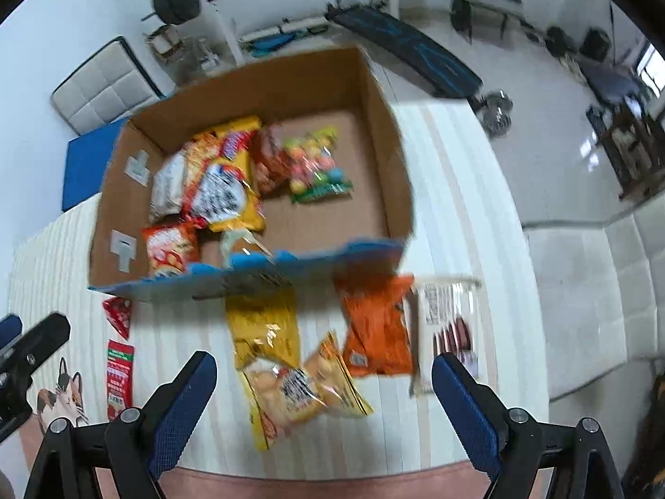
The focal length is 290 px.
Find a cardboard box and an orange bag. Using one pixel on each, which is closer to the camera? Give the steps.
Cardboard box: at (308, 91), depth ≈ 32.4 cm
Orange bag: at (378, 346), depth ≈ 26.7 cm
Depths: 26.7 < 32.4
Answer: orange bag
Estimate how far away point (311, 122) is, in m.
0.363
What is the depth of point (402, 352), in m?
0.272
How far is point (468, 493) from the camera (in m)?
0.238
